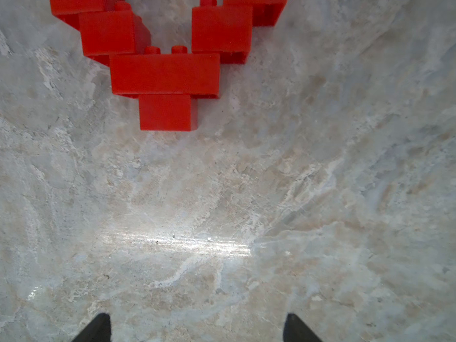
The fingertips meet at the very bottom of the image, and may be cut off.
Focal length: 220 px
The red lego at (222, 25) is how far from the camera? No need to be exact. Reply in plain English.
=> The camera is 0.12 m from the red lego at (222, 25).
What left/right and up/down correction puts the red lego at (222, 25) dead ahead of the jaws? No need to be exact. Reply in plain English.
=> Move the gripper 0.01 m right and 0.11 m up.
